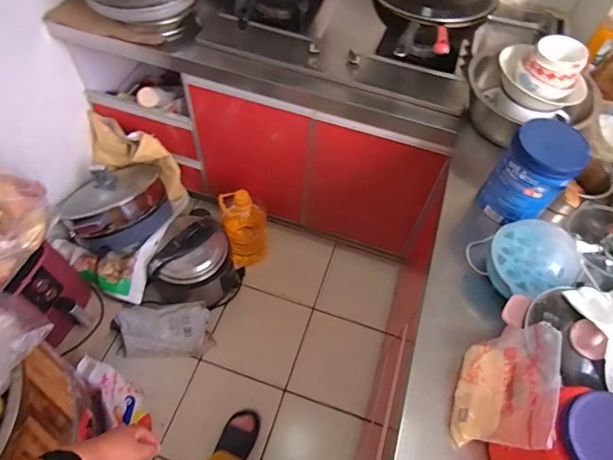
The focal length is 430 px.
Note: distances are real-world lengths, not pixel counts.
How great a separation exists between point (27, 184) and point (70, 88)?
489 millimetres

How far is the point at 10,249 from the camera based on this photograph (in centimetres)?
89.6

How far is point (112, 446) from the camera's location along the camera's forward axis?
0.54 m

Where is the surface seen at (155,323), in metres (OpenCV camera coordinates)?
(-0.468, 0.292, 1.345)

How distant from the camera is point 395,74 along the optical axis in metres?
1.08

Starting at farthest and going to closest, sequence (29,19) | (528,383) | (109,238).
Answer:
(109,238) → (29,19) → (528,383)

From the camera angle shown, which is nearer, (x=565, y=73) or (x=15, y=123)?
(x=565, y=73)

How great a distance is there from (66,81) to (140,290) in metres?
0.67

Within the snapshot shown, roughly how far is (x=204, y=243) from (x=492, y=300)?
2.779 feet

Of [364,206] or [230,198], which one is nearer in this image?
[230,198]

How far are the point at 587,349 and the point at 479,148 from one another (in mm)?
550

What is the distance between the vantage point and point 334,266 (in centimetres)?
155.7

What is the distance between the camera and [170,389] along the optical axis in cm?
131.0

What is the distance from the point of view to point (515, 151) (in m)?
0.77

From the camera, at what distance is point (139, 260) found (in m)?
1.29

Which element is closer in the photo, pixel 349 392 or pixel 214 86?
pixel 214 86

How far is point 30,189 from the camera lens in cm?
98.7

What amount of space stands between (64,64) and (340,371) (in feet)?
4.12

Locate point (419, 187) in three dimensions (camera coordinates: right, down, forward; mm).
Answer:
(393, -148, 1505)

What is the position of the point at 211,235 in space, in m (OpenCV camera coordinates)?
(-0.294, 0.017, 1.331)

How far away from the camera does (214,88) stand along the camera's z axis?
1.18 m

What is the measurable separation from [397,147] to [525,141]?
0.70 m

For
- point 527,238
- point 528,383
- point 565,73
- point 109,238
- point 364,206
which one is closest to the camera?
point 528,383
